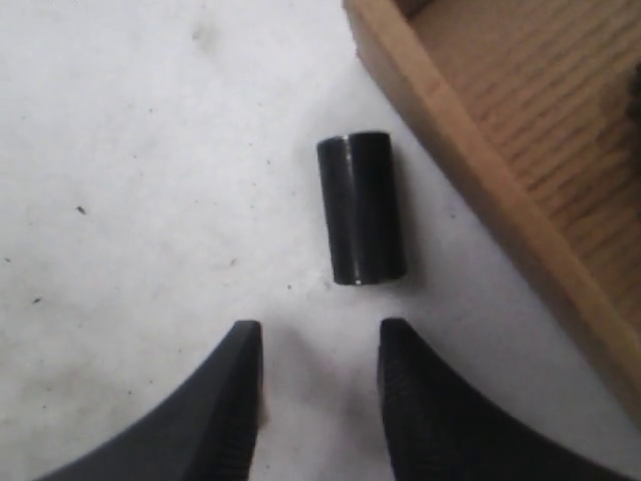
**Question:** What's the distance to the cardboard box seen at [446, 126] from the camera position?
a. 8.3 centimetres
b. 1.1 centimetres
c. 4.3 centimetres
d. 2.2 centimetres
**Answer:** a

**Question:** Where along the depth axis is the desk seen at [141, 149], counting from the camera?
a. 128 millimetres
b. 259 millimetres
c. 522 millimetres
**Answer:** a

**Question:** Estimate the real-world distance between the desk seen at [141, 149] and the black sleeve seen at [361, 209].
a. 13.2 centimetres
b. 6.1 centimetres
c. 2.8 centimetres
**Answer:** b

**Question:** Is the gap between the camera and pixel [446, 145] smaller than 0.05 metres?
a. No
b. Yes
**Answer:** a

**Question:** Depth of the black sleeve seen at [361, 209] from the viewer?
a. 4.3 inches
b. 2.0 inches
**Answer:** a

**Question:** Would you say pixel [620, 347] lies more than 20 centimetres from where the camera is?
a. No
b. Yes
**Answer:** a

